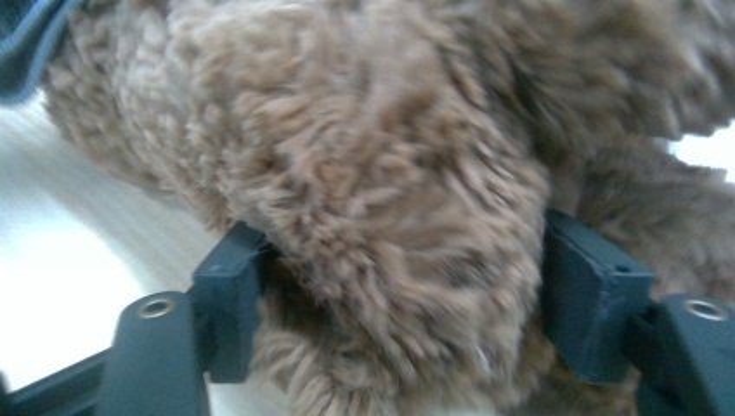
<question>Locate the toy and estimate the distance from the camera (centimeters). Answer "none" if you can't see it.</question>
<answer>(364, 156), 7.9cm</answer>
<question>Point (82, 208) is how far from the camera?</question>
<answer>19.3cm.</answer>
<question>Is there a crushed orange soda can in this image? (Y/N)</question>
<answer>N.</answer>
<question>How much distance separates the camera from point (513, 110)?</question>
<answer>8.1cm.</answer>
